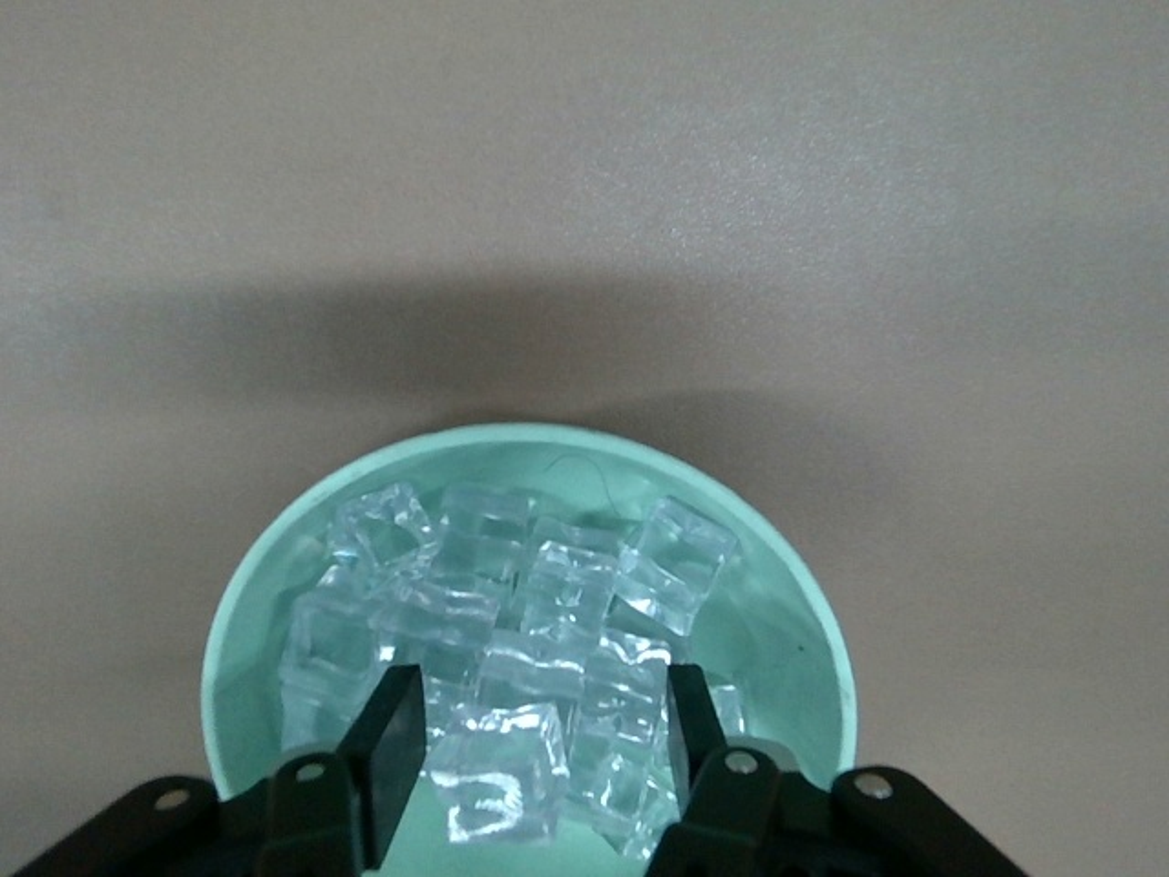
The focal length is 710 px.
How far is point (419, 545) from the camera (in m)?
0.17
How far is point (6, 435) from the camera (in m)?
0.19
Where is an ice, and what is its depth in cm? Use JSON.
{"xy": [671, 561], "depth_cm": 16.7}
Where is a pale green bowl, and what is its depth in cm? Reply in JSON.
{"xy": [764, 629], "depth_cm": 17.0}
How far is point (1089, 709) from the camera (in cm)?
20.1
